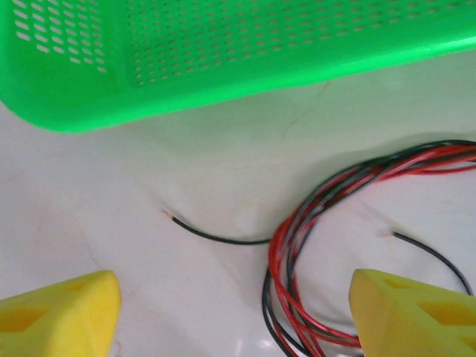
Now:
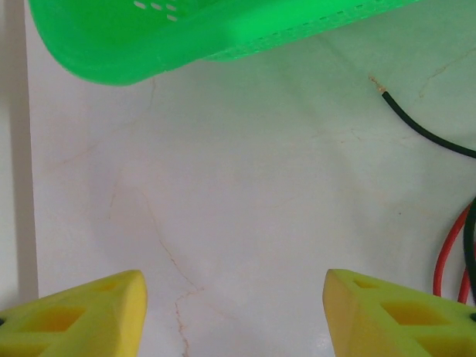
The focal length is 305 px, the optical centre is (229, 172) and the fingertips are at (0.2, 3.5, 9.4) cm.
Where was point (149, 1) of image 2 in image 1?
[82, 57]
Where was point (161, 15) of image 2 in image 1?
[93, 68]
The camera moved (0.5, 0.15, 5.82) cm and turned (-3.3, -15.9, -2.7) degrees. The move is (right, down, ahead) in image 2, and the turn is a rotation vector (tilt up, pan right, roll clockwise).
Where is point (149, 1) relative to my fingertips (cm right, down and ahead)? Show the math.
In image 1: (82, 57)
Lens distortion: small
With the camera's turn undone = (82, 57) rotated by (3.3, 15.9, 2.7) degrees = (179, 43)
Parallax in y = 43 − 1 = 42 px
Pixels from centre = 43 − 172 = -129 px
Depth = (focal length × move down − pixels from centre × move ahead) ÷ parallax = (305 × 0.15 − (-129) × 5.82) ÷ 42 = (45.75 − (-750.78)) ÷ 42 = 796.53 ÷ 42 = 19.0 cm
Right of the camera = (x − centre x) × depth ÷ focal length = (149 − 229) × 19.0 ÷ 305 = -5.0 cm
Down from the camera = (y − centre y) × depth ÷ focal length = (1 − 172) × 19.0 ÷ 305 = -10.7 cm
From the fingertips = (right, down, depth) − fingertips = (-5.0, -10.7, 19.0) − (0.2, 3.5, 9.4) = (-5.2, -14.2, 9.6) cm
If I closed now, would that point be between the fingertips? no
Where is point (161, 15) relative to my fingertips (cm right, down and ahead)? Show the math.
In image 1: (93, 68)
Lens distortion: small
With the camera's turn undone = (93, 68) rotated by (3.3, 15.9, 2.7) degrees = (189, 53)
Parallax in y = 53 − 15 = 38 px
Pixels from centre = 53 − 172 = -119 px
Depth = (focal length × move down − pixels from centre × move ahead) ÷ parallax = (305 × 0.15 − (-119) × 5.82) ÷ 38 = (45.75 − (-692.58)) ÷ 38 = 738.33 ÷ 38 = 19.4 cm
Right of the camera = (x − centre x) × depth ÷ focal length = (161 − 229) × 19.4 ÷ 305 = -4.3 cm
Down from the camera = (y − centre y) × depth ÷ focal length = (15 − 172) × 19.4 ÷ 305 = -10.0 cm
From the fingertips = (right, down, depth) − fingertips = (-4.3, -10.0, 19.4) − (0.2, 3.5, 9.4) = (-4.5, -13.5, 10.0) cm
If I closed now, would that point be between the fingertips? no
